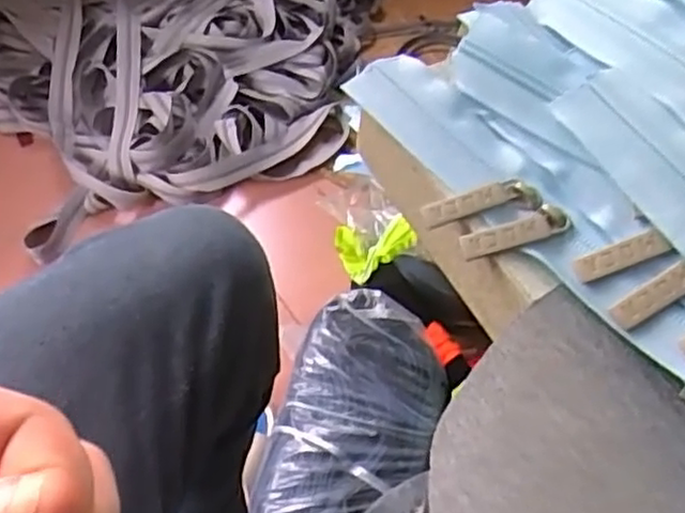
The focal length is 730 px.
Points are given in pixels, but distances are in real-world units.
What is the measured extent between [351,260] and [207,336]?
0.628m

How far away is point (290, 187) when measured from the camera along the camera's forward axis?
3.956ft

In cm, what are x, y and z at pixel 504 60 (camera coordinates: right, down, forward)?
(6.3, -7.7, 28.8)

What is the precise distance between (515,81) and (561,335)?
4.05 inches

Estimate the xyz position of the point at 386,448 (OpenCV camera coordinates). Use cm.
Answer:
(5.4, 23.5, 89.2)

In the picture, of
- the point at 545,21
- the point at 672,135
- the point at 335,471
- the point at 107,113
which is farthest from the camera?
the point at 107,113

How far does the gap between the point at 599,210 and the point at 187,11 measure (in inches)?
45.46

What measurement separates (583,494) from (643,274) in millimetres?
73

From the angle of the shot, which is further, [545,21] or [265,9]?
[265,9]

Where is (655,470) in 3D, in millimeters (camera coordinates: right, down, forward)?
(92, 63, 217)

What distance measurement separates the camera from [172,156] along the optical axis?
114.7cm

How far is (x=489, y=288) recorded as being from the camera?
266mm

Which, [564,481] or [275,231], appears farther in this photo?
[275,231]

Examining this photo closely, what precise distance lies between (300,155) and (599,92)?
0.972 metres

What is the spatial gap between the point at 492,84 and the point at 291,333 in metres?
0.746

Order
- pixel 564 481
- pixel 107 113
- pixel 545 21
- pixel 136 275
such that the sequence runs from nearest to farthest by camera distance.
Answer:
pixel 564 481
pixel 545 21
pixel 136 275
pixel 107 113

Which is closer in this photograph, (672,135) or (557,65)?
(672,135)

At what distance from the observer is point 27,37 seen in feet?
4.062

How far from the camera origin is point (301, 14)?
4.359 ft

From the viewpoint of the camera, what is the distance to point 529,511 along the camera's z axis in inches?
8.98

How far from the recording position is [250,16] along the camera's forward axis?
129.4 centimetres

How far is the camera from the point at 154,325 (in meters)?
0.433

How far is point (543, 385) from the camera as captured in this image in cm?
23.6
